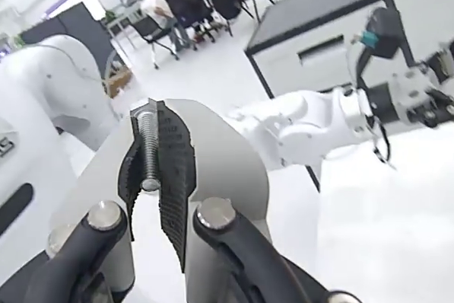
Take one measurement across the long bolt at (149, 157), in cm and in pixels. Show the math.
Physical size ≈ 2.8 cm
Endpoints: (145, 110), (152, 191)
Size in the image = √((152 - 145)² + (191 - 110)²) = 81 px
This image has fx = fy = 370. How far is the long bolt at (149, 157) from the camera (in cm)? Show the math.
Distance from the camera = focal length · physical size / size in the image = 370 · 2.8 / 81 = 12.8 cm
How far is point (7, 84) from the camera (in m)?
0.388
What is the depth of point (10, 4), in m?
6.247
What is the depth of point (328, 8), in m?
0.861
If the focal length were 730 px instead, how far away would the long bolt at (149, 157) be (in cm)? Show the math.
Distance from the camera = focal length · physical size / size in the image = 730 · 2.8 / 81 = 25.2 cm
